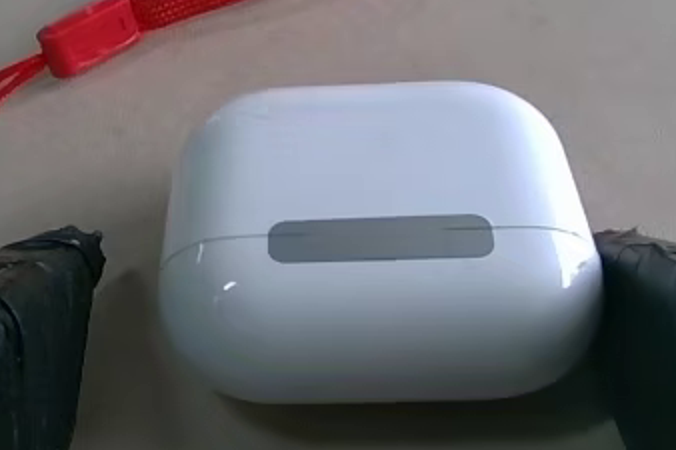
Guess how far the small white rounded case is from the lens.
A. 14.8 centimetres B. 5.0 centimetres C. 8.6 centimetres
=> C.
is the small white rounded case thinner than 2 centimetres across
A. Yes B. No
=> B.
